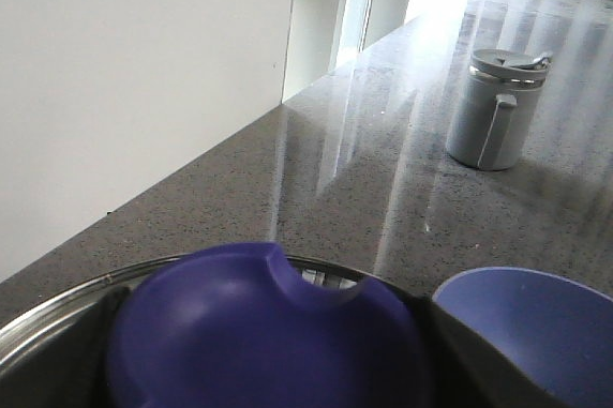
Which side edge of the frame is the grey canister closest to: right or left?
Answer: right
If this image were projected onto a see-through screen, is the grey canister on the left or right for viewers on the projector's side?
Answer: right
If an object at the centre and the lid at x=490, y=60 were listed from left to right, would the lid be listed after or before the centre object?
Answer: after
